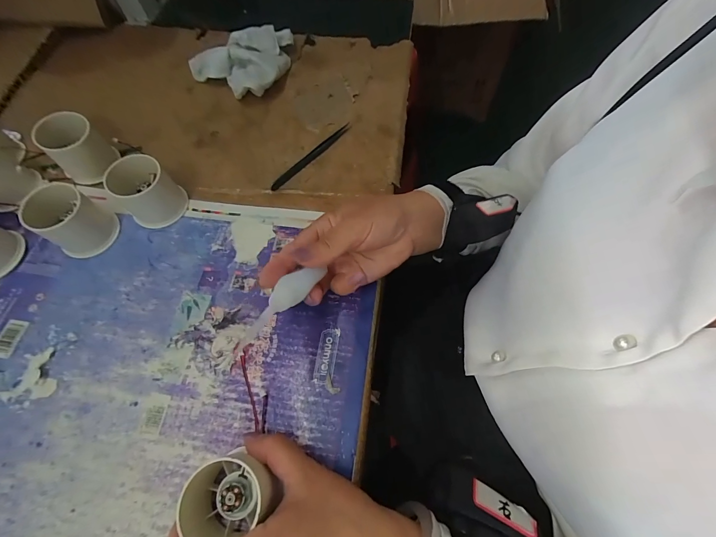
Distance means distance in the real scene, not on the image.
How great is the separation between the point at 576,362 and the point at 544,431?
46mm

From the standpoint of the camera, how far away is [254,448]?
23.0 centimetres

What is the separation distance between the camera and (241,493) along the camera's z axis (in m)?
0.215

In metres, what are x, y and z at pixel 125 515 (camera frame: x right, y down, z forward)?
(-0.169, 0.180, 0.234)

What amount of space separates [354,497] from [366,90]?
1.418 ft

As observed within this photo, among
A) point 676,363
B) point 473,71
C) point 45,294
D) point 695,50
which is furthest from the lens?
point 473,71

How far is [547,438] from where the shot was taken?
18.7 cm

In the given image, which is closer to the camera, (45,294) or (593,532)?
(593,532)

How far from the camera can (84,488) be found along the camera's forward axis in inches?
9.53

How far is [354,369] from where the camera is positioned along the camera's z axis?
0.272 metres

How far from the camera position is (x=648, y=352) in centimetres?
15.4

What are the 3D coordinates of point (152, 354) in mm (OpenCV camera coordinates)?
(-179, 75, 281)

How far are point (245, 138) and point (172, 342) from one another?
0.248 meters

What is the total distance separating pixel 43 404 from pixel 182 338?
0.379 feet

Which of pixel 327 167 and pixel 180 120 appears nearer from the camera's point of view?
pixel 327 167

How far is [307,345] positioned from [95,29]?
57.5 cm

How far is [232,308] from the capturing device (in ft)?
0.977

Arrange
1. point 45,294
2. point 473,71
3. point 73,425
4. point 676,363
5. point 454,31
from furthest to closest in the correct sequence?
point 473,71, point 454,31, point 45,294, point 73,425, point 676,363

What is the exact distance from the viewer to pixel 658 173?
0.174 meters

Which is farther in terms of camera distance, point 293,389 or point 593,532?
point 293,389

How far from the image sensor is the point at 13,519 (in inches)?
9.17

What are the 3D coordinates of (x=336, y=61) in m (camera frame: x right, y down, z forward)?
(-0.029, -0.286, 0.444)

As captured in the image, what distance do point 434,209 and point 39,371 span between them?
366 mm
